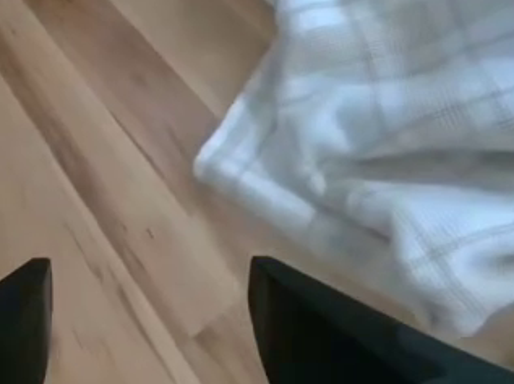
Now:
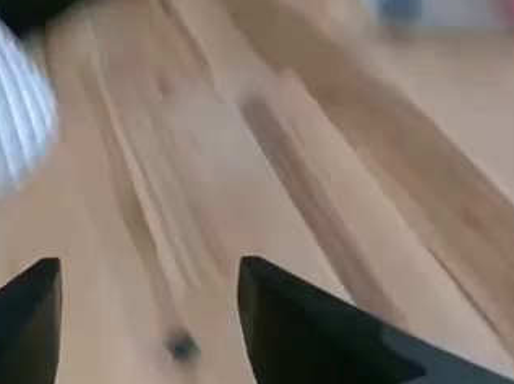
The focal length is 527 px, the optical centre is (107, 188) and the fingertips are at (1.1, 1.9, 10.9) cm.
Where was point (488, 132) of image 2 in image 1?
out of view
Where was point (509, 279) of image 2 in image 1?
[164, 122]
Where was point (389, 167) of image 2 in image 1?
[82, 51]
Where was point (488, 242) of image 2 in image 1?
[149, 94]
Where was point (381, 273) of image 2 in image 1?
[84, 147]
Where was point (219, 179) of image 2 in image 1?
out of view
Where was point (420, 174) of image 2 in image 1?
[103, 50]
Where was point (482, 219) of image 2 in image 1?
[143, 76]
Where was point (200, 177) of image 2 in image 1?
out of view
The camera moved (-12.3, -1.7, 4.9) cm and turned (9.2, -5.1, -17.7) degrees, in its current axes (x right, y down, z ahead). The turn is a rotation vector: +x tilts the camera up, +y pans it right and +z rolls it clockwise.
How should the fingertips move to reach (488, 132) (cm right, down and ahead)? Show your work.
In image 1: out of view, so can't triangulate
Estimated depth ≈ 27.3 cm
Right of the camera ≈ 20.0 cm
Down from the camera ≈ -3.0 cm
Offset = (right, down, depth) - fingertips = (20.0, -3.0, 27.3) - (1.1, 1.9, 10.9) = (18.9, -4.9, 16.4) cm
Would the fingertips close on that exact spot? no
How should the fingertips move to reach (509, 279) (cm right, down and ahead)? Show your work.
In image 1: (164, 122)
Lens distortion: small
Without the rotation = (164, 122) rotated by (-9.2, 5.1, 17.7) degrees = (216, 233)
Shift in x = 216 - 509 = -293 px
Pixels from centre = 216 - 107 = 109 px
Depth = (focal length * move right - pixels from centre * move ahead) / shift = (527 * (-12.3) - 109 * 4.9) / (-293) = (-6482.1 - 534.1) / (-293) = -7016.2 / (-293) = 23.9 cm
Right of the camera ≈ 18.5 cm
Down from the camera ≈ 4.2 cm
Offset = (right, down, depth) - fingertips = (18.5, 4.2, 23.9) - (1.1, 1.9, 10.9) = (17.4, 2.3, 13.0) cm
Would the fingertips close on that exact spot? no
